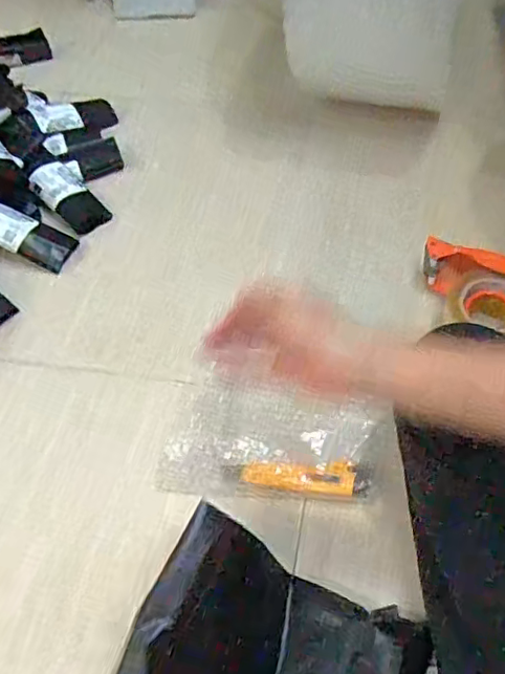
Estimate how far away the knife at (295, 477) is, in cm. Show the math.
Edge pixels: (226, 478), (366, 478)
Actual size across the view ≈ 15.7 cm
Size in the image = 366 - 226 = 140 px
Focal length ≈ 600 px
Depth = focal length · actual size / size in the image = 600 · 15.7 / 140 = 67.3 cm
